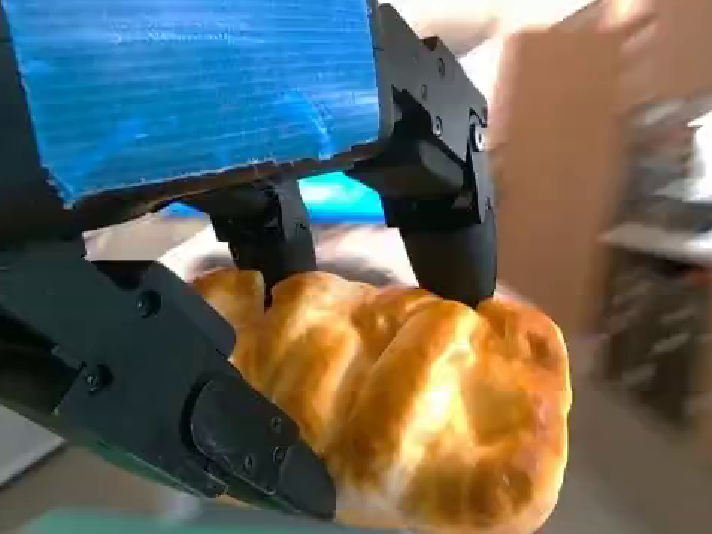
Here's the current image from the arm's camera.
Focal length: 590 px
- depth reading for the spot at pixel column 651, row 497: 200 cm
- depth reading for the spot at pixel column 678, row 151: 291 cm
- depth reading for the spot at pixel column 620, row 27: 328 cm
- depth reading for the spot at pixel column 626, row 384: 292 cm
- depth reading for the spot at pixel column 711, row 228: 275 cm
- depth reading for the spot at pixel column 703, row 202: 280 cm
- 3D dist the spot at pixel column 651, row 497 to the spot at pixel column 703, row 202: 154 cm
